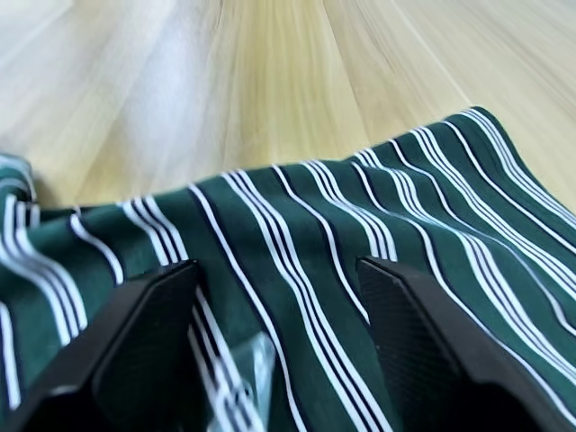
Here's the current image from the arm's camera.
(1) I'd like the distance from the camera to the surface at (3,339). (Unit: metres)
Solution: Maybe 0.082m.
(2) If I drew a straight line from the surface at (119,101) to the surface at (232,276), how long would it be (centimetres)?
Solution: About 13.4cm, straight-line.
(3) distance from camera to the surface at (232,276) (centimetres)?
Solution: Roughly 9.8cm from the viewpoint.
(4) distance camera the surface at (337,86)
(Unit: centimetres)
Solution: It's roughly 19.5cm from the lens.
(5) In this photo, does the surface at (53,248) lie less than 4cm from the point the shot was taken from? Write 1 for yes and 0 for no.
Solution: 0
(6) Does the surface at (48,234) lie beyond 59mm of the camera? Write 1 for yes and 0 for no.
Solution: 1
